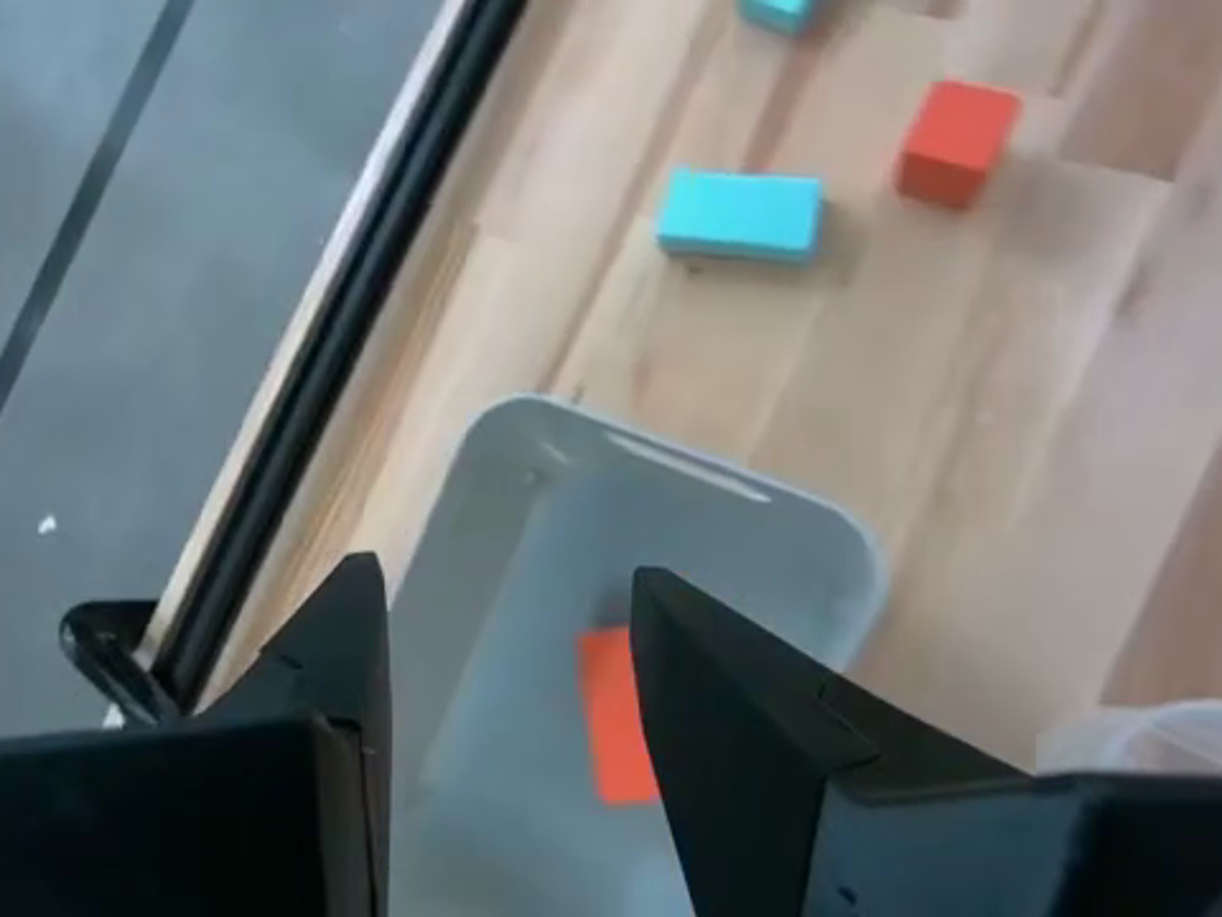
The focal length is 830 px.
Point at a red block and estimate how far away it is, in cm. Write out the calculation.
Location: (617, 719)
Edge pixels: (596, 627), (629, 802)
Size in pixels = √((629 - 596)² + (802 - 627)²) = 178 px
Physical size ≈ 6.2 cm
Depth = focal length × physical size / size in pixels = 830 × 6.2 / 178 = 28.9 cm
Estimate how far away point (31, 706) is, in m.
1.591
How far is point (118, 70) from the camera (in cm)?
174.5
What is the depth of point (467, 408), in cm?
36.9
